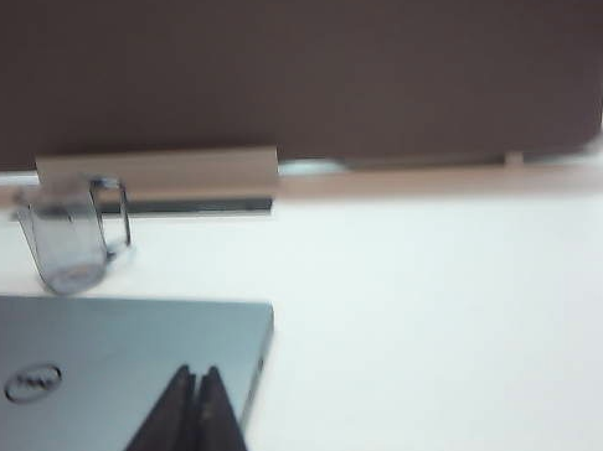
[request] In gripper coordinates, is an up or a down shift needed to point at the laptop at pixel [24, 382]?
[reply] Down.
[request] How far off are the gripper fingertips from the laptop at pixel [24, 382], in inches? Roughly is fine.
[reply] Approx. 15 inches.
